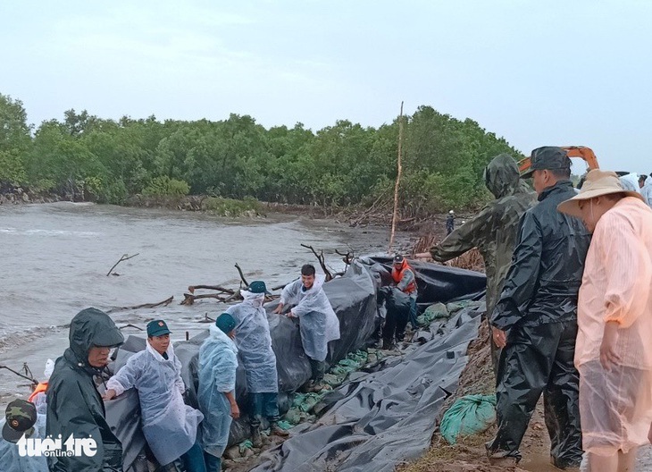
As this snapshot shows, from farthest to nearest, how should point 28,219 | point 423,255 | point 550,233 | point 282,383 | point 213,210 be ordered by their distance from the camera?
point 213,210, point 28,219, point 282,383, point 423,255, point 550,233

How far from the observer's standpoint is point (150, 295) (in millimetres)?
17281

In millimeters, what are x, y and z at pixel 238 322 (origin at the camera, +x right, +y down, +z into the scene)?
(-844, 827, 6559)

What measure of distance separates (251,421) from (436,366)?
6.83ft

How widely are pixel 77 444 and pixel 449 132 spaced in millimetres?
44887

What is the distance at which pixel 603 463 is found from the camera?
281 centimetres

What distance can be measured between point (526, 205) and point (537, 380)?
4.31ft

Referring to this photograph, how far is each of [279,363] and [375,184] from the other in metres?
41.0

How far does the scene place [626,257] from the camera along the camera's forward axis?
268cm

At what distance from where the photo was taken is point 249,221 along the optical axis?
4381 cm

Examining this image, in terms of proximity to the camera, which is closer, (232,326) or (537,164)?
(537,164)

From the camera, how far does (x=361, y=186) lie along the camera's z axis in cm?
4834

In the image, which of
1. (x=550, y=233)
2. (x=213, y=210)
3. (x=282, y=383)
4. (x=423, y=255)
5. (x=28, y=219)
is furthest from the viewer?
(x=213, y=210)

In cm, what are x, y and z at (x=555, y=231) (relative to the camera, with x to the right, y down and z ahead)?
(121, -2, 360)

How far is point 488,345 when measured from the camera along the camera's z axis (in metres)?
6.73

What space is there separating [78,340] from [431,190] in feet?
121

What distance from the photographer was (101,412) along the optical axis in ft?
10.0

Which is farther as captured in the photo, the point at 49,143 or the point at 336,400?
the point at 49,143

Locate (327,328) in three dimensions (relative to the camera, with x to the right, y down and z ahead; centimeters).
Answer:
(2, 107, 791)

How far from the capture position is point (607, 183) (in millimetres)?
2975

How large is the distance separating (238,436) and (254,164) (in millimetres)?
50171

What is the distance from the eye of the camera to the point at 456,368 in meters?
6.85

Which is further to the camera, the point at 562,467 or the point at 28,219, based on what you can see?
the point at 28,219
